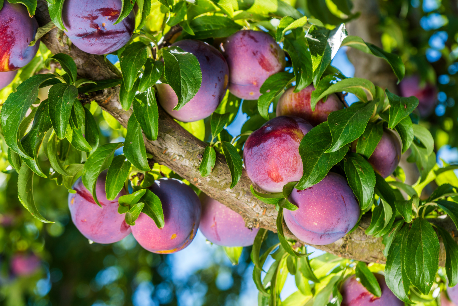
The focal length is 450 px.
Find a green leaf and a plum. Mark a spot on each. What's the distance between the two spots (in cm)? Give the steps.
Green leaf: pixel (398, 266), depth ~ 34.2 cm
Plum: pixel (207, 87), depth ~ 36.0 cm
Gap in the image plane ~ 20.1 cm
Depth gap = 36.0 - 34.2 = 1.8 cm
Straight-line distance = sqrt(gap in the image plane**2 + depth gap**2) = sqrt(20.1**2 + 1.8**2) = 20.2 cm
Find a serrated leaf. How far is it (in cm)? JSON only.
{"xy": [317, 155], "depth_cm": 31.2}
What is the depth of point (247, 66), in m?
0.383
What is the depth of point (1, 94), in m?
0.436
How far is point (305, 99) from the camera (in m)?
0.372
